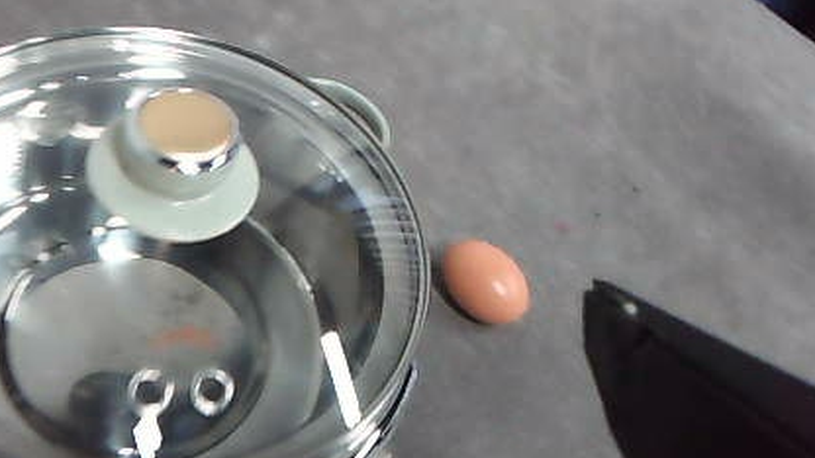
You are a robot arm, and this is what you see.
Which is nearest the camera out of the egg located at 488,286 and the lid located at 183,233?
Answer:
the lid
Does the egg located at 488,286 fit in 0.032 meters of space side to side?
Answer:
no
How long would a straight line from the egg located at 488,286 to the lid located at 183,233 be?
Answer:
26.3 centimeters
